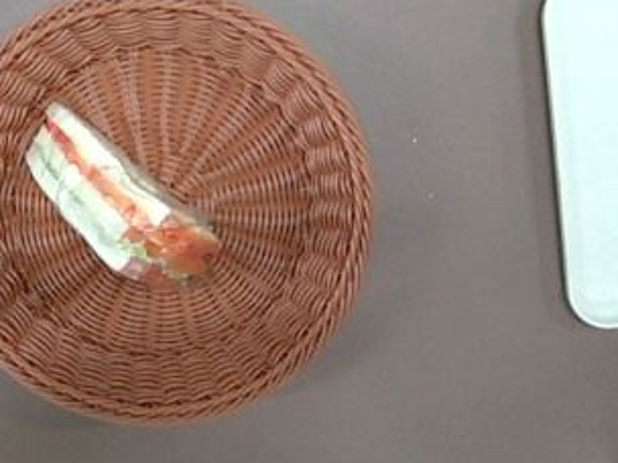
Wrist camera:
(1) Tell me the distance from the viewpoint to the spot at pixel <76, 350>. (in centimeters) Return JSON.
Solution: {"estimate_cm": 54.6}
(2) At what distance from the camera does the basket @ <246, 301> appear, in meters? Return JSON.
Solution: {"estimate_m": 0.570}
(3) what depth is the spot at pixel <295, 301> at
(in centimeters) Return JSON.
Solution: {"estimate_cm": 56.2}
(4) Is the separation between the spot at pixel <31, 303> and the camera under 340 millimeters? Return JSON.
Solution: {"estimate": false}
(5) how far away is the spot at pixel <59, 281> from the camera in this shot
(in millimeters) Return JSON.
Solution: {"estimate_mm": 546}
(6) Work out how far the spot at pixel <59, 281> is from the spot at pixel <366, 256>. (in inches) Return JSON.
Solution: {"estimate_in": 8.5}
